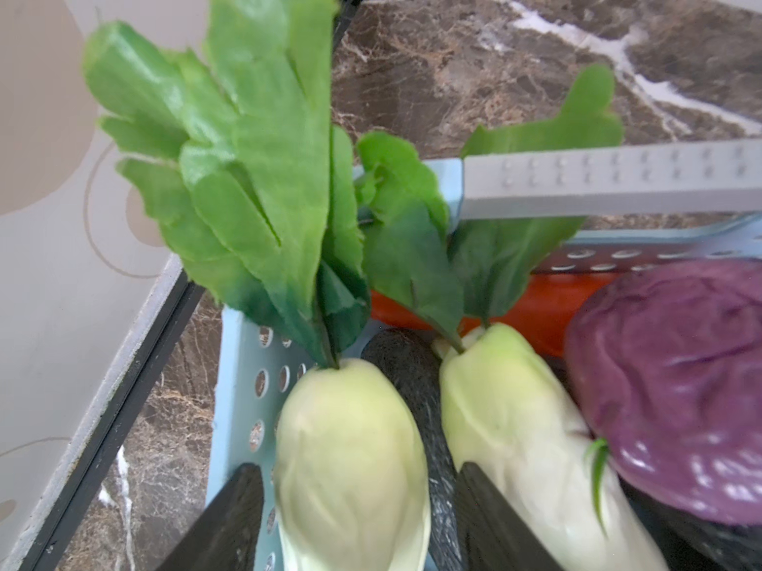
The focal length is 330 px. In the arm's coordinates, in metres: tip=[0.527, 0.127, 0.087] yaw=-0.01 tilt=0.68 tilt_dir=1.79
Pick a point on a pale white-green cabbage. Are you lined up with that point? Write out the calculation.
Pale white-green cabbage: pixel (352, 498)
Going straight down, the gripper lands at: (353, 487)
Error right in the image ~ 0.002 m
Error up in the image ~ 0.001 m
Image right, in the arm's axes = (cos(yaw), sin(yaw)) = (cos(-0.01), sin(-0.01)) = (1.000, -0.010)
Image up, in the arm's axes = (-sin(yaw), cos(yaw)) = (0.010, 1.000)
Move = error right * image right + error up * image up = 0.002 * (1.000, -0.010) + 0.001 * (0.010, 1.000) = (0.002, 0.001) m
New position = tip + move = (0.527, 0.127) + (0.002, 0.001) = (0.529, 0.128) m
Length of the move = sqrt(0.002**2 + 0.001**2) = 0.002 m
Lined up (within 0.02 m)? 0.002 < 0.02, so yes
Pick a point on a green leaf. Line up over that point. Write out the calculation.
Green leaf: pixel (497, 249)
Going straight down, the gripper lands at: (353, 487)
Error right in the image ~ 0.043 m
Error up in the image ~ 0.061 m
Image right, in the arm's axes = (cos(yaw), sin(yaw)) = (cos(-0.01), sin(-0.01)) = (1.000, -0.010)
Image up, in the arm's axes = (-sin(yaw), cos(yaw)) = (0.010, 1.000)
Move = error right * image right + error up * image up = 0.043 * (1.000, -0.010) + 0.061 * (0.010, 1.000) = (0.044, 0.061) m
New position = tip + move = (0.527, 0.127) + (0.044, 0.061) = (0.571, 0.188) m
Length of the move = sqrt(0.044**2 + 0.061**2) = 0.075 m
Lined up to begin with (within 0.02 m)? 0.075 >= 0.02, so no
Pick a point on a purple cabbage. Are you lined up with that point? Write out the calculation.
Purple cabbage: pixel (701, 343)
Going straight down, the gripper lands at: (353, 487)
Error right in the image ~ 0.080 m
Error up in the image ~ 0.035 m
Image right, in the arm's axes = (cos(yaw), sin(yaw)) = (cos(-0.01), sin(-0.01)) = (1.000, -0.010)
Image up, in the arm's axes = (-sin(yaw), cos(yaw)) = (0.010, 1.000)
Move = error right * image right + error up * image up = 0.080 * (1.000, -0.010) + 0.035 * (0.010, 1.000) = (0.080, 0.034) m
New position = tip + move = (0.527, 0.127) + (0.080, 0.034) = (0.607, 0.161) m
Length of the move = sqrt(0.080**2 + 0.034**2) = 0.087 m
Lined up (within 0.02 m)? 0.087 >= 0.02, so no
